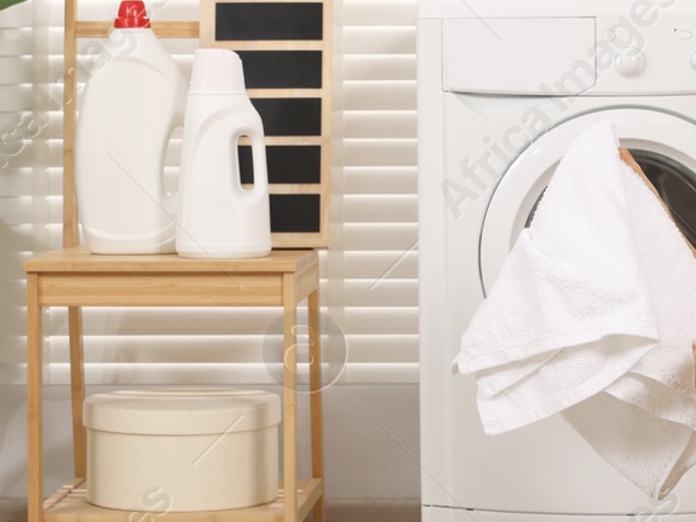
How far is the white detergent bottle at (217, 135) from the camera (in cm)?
271.1
